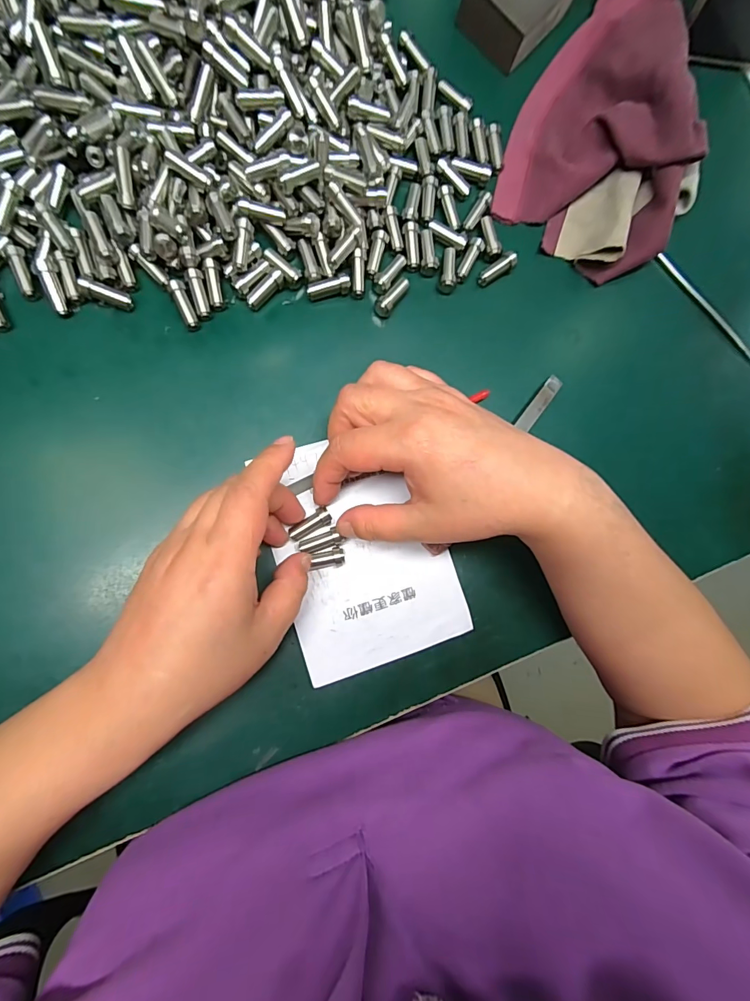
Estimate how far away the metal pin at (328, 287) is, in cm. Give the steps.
Edges: (306, 295), (350, 282)
Actual span: about 2.9 cm
Apparent span = sqrt((350 - 306)^2 + (295 - 282)^2) = 46 px
Focal length: about 420 px
Distance from the camera = focal length * actual span / apparent span = 420 * 2.9 / 46 = 26.5 cm
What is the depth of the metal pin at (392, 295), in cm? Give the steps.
Edges: (406, 277), (376, 316)
Actual span: about 3.1 cm
Apparent span = sqrt((406 - 376)^2 + (316 - 277)^2) = 49 px
Distance from the camera = focal length * actual span / apparent span = 420 * 3.1 / 49 = 26.6 cm
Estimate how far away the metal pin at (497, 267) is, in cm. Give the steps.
Edges: (477, 283), (518, 256)
Actual span: about 3.2 cm
Apparent span = sqrt((518 - 477)^2 + (283 - 256)^2) = 49 px
Distance from the camera = focal length * actual span / apparent span = 420 * 3.2 / 49 = 27.4 cm
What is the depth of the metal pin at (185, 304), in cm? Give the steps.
Edges: (172, 278), (193, 330)
Actual span: about 3.3 cm
Apparent span = sqrt((193 - 172)^2 + (330 - 278)^2) = 56 px
Distance from the camera = focal length * actual span / apparent span = 420 * 3.3 / 56 = 24.8 cm
